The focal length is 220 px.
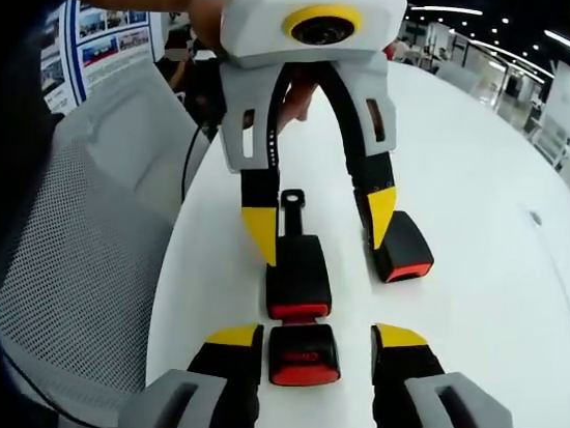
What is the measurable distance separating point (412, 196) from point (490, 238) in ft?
0.444

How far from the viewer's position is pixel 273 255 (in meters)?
0.151

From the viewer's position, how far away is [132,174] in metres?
0.257

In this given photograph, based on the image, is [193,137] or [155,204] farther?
[193,137]

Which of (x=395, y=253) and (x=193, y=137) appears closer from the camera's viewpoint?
(x=395, y=253)

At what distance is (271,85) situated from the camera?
10.7cm

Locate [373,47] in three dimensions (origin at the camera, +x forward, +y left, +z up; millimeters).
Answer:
(82, -42, 87)

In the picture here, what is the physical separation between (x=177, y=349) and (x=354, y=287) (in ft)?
0.575

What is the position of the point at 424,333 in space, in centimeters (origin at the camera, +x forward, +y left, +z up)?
(14.7, -12.3, -10.8)

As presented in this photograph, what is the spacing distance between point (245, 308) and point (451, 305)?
201 mm

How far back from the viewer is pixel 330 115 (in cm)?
43.1

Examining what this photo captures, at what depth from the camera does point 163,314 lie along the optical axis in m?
0.177

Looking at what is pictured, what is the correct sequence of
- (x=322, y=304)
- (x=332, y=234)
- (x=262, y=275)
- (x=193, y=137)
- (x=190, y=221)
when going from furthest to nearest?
1. (x=193, y=137)
2. (x=190, y=221)
3. (x=332, y=234)
4. (x=262, y=275)
5. (x=322, y=304)

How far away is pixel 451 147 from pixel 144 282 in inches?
22.78

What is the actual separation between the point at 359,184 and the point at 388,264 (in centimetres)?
8.5

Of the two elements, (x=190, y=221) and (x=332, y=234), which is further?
(x=190, y=221)

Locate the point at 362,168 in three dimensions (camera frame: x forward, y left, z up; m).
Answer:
(0.130, -0.048, 0.029)

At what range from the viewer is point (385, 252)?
0.591 feet

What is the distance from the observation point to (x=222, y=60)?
3.88 inches

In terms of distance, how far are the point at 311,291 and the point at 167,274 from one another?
0.155 metres

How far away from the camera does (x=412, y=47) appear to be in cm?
313.8

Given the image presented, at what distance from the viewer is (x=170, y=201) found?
0.312 m

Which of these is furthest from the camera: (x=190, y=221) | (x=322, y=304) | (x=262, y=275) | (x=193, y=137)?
(x=193, y=137)
